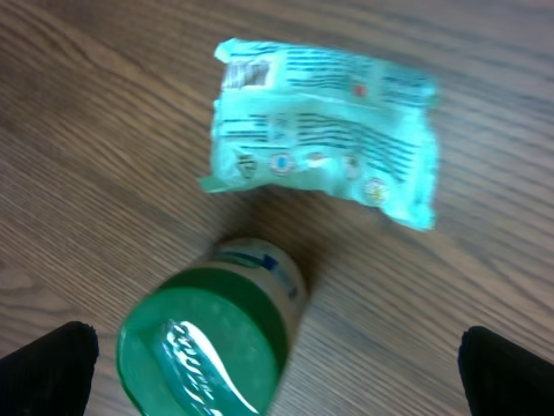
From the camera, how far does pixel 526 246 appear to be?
0.621 ft

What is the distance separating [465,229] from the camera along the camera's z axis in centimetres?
19.4

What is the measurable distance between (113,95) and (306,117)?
4.89 inches

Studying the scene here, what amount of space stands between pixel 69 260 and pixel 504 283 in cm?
26.2

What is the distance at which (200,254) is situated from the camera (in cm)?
22.8

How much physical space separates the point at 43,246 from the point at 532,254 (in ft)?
0.963

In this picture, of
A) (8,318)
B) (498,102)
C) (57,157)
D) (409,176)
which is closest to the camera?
(409,176)

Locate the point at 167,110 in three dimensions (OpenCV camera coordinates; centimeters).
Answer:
(-6.3, -5.7, 21.8)

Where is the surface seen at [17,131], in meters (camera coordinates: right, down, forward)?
(-0.166, -0.049, 0.241)

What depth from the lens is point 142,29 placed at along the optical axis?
0.214 metres

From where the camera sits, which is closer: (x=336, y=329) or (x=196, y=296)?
(x=196, y=296)

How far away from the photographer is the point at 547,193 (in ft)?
0.603

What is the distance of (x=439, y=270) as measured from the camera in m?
0.200

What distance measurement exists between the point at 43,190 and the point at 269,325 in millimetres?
188

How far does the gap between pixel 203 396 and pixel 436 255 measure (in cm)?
13.5

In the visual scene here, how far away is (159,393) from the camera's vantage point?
14.5 centimetres

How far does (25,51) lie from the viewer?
0.231 meters

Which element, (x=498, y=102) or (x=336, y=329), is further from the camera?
(x=336, y=329)

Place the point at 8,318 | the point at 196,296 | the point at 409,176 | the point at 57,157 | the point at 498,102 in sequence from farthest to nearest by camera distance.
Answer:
the point at 8,318
the point at 57,157
the point at 498,102
the point at 409,176
the point at 196,296

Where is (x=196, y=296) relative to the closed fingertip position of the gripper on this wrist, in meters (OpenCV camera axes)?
(-0.031, -0.002, 0.044)

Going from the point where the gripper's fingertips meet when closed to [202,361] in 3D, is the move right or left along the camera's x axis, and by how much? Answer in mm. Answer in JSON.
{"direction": "left", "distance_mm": 29}

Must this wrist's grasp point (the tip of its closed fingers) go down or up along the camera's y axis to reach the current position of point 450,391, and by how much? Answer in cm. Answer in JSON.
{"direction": "down", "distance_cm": 6.9}

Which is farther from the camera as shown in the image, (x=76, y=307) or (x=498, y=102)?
(x=76, y=307)

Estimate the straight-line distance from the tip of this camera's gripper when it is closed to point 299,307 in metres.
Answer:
0.092

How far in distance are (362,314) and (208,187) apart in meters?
0.112

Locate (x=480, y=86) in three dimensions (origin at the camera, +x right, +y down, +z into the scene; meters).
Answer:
(0.101, -0.061, 0.183)

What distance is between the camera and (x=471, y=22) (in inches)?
7.06
